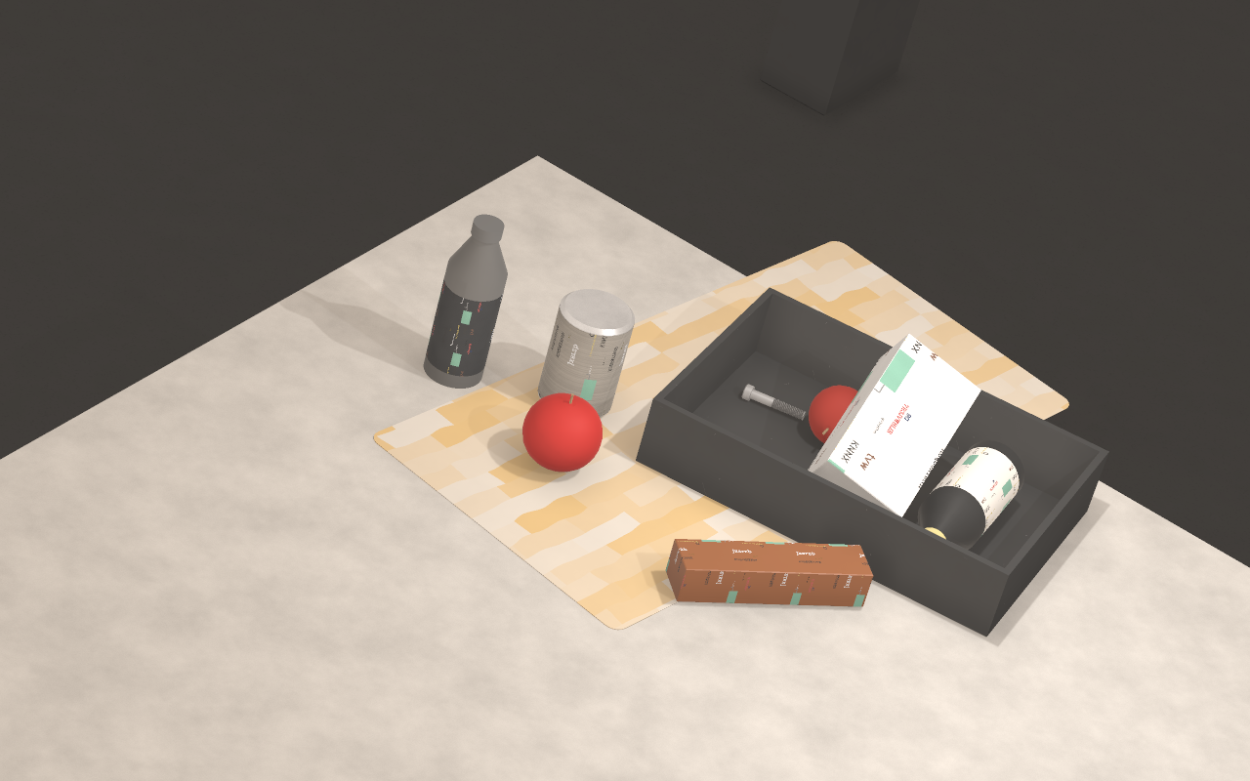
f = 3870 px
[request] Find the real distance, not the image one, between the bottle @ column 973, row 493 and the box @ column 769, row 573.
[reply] 0.25 metres.
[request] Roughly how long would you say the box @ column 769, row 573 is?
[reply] 0.19 metres.
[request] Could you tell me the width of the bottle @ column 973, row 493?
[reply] 0.06 metres.
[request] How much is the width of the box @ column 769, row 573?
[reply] 0.06 metres.
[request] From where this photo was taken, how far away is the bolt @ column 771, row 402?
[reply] 3.83 metres.
